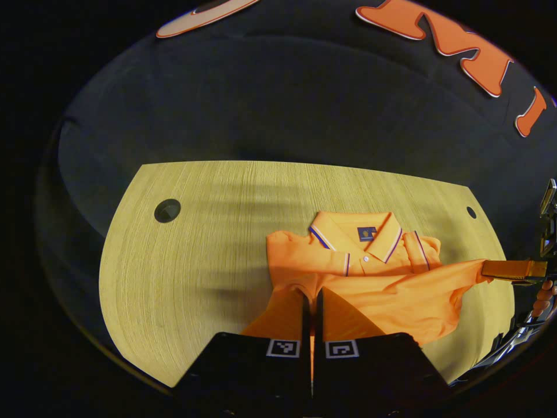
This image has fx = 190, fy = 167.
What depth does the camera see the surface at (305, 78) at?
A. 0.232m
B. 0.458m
A
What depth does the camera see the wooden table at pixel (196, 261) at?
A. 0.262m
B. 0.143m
A
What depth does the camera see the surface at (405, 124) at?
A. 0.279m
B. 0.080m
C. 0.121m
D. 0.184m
A
